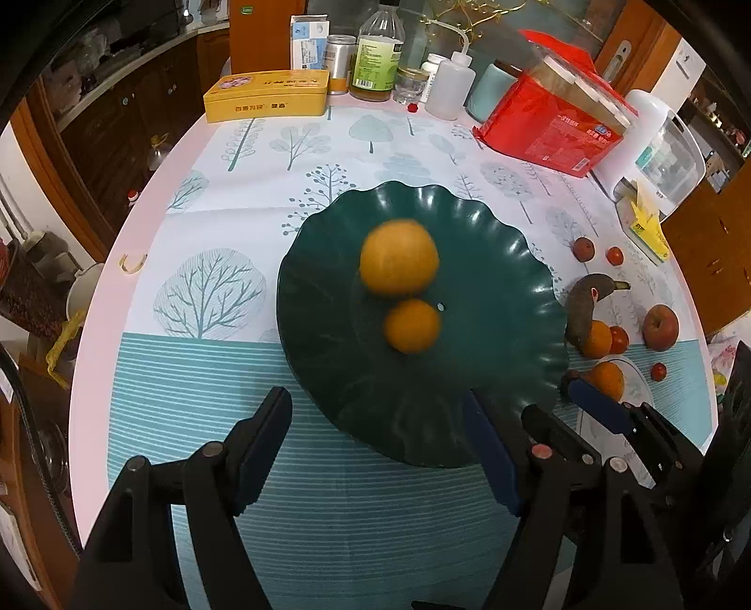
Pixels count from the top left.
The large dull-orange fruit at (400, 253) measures two inches across.
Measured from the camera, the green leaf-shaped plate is nine inches away.
